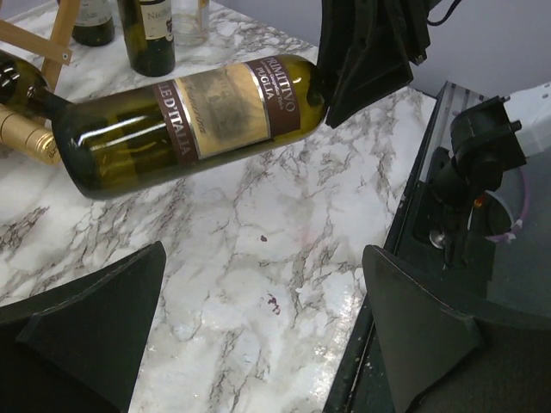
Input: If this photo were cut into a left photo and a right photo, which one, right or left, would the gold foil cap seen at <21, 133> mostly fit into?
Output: left
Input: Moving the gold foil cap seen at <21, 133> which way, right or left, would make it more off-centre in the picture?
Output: left
